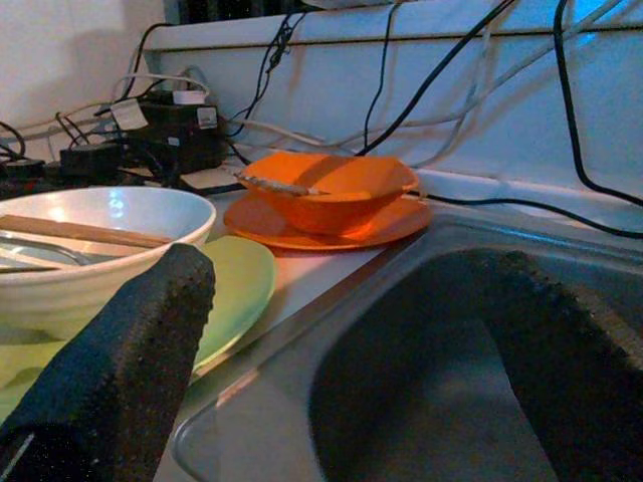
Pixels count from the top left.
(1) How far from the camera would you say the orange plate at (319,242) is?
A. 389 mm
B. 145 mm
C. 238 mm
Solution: A.
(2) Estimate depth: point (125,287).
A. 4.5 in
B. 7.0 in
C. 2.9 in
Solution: C.
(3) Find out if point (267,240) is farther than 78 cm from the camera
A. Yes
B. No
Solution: B.
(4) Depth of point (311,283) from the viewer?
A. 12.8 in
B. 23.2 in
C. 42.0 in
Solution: A.
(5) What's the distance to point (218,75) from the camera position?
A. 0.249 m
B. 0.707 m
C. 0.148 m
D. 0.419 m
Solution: B.
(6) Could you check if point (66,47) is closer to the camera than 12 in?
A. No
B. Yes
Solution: A.
